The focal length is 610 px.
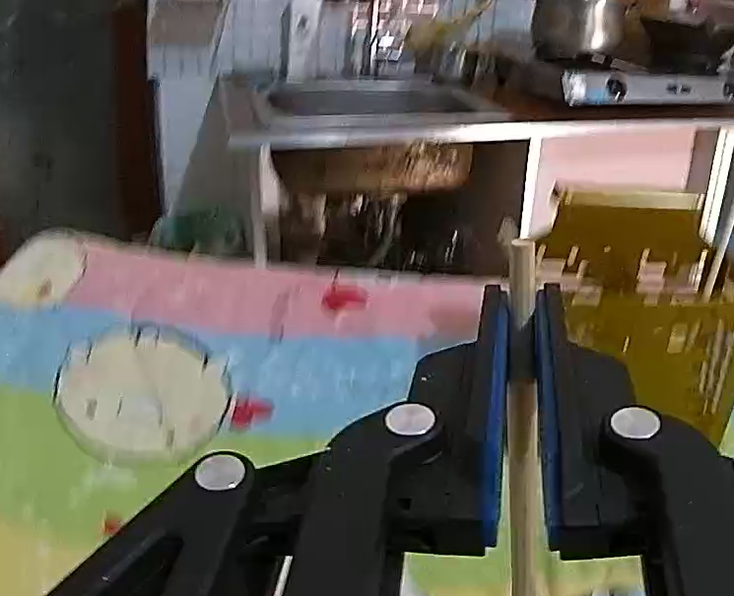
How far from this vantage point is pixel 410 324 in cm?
51.2

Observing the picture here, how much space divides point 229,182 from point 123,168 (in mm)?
308

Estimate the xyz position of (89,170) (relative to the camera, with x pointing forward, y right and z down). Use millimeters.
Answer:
(1562, -793, -301)

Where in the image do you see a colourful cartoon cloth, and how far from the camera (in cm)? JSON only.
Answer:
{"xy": [128, 416], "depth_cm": 40.5}

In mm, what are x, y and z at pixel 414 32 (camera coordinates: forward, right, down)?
(1521, 110, -707)

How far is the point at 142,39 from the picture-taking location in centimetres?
141.7

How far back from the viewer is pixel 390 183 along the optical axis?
1.227 m

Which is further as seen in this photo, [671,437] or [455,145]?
[455,145]

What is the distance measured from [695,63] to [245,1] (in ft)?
4.062

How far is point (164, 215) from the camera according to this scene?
65.39 inches

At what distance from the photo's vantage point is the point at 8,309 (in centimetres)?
48.4

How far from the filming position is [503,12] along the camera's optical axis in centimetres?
156.8

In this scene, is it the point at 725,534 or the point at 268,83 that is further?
the point at 268,83

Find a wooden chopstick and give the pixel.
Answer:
(522, 523)

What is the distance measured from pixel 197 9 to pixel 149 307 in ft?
3.839

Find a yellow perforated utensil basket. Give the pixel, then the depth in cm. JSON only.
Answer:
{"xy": [656, 326], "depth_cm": 32.7}

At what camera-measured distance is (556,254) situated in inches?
15.28

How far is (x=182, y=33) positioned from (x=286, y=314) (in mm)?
1196

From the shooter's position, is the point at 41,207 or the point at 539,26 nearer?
the point at 539,26

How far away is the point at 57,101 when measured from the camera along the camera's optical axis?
1.450 metres
